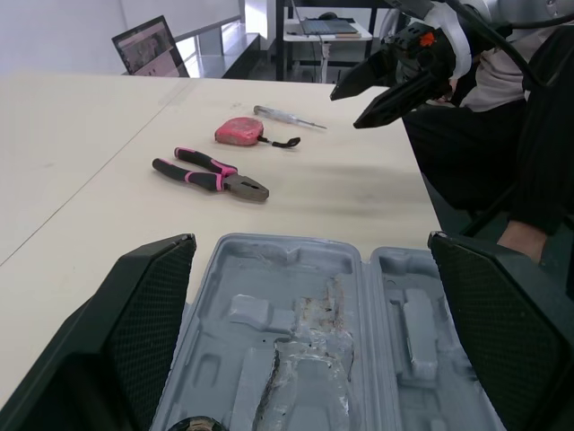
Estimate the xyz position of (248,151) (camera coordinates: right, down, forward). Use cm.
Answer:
(-5.2, -8.9, 47.2)

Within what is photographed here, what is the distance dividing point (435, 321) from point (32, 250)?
0.352m

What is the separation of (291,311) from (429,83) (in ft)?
0.725

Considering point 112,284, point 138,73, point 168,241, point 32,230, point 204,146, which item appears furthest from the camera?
point 138,73

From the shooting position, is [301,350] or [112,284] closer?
[112,284]

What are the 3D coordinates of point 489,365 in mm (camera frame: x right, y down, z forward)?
(42, 31, 73)

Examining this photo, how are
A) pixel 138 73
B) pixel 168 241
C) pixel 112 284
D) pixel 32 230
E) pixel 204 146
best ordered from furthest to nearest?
pixel 138 73, pixel 204 146, pixel 32 230, pixel 168 241, pixel 112 284

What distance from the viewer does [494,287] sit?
71 mm

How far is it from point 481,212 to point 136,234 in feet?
3.070

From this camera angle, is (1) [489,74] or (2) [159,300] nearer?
(2) [159,300]

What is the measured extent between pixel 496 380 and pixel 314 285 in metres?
0.208

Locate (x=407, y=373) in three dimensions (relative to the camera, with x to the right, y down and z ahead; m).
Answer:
(0.075, 0.097, 0.219)

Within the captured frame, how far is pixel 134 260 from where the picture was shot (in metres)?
0.072

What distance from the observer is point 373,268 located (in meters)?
0.280

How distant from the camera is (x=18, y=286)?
291 mm

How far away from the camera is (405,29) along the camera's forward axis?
1.059 ft

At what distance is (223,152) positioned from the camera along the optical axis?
46.9 cm

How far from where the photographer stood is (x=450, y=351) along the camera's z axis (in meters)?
0.230

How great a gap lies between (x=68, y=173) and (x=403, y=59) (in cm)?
40.1

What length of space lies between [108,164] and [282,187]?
0.229 metres

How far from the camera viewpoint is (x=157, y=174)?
1.398 feet

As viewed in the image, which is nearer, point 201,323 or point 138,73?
point 201,323

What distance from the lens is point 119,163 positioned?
17.66 inches
